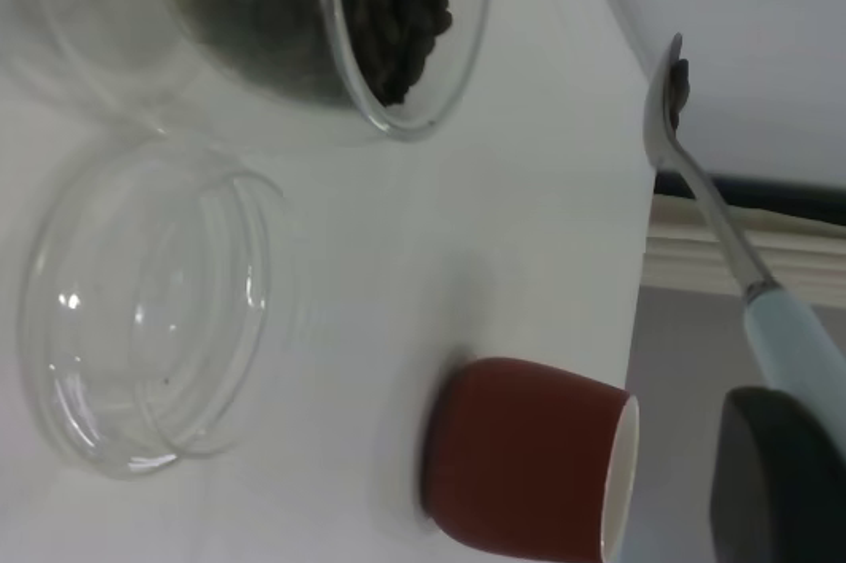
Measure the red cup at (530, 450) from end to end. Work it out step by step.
Physical size ≈ 8.8 cm
Opposite edges: (511, 556), (547, 365)
Apparent size = √((547 − 511)² + (556 − 365)²) = 194 px
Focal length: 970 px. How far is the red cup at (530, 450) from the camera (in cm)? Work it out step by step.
Depth = focal length × physical size ÷ apparent size = 970 × 8.8 ÷ 194 = 44.0 cm
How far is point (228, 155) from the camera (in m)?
0.284
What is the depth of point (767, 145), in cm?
107.8
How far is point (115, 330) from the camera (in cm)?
24.9
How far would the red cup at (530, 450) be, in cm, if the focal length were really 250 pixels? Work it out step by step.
Depth = focal length × physical size ÷ apparent size = 250 × 8.8 ÷ 194 = 11.3 cm
